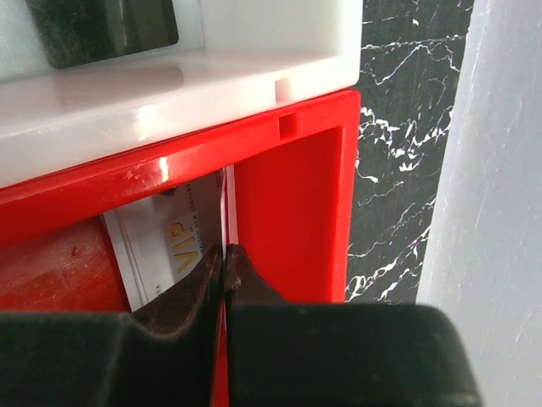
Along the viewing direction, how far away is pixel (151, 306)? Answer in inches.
3.2 in

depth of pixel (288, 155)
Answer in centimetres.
14.3 cm

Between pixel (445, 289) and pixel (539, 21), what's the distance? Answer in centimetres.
28.8 cm

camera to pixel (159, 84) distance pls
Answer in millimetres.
92 mm

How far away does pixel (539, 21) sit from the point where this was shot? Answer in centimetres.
31.3 cm

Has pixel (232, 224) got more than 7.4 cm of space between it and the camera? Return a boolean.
true

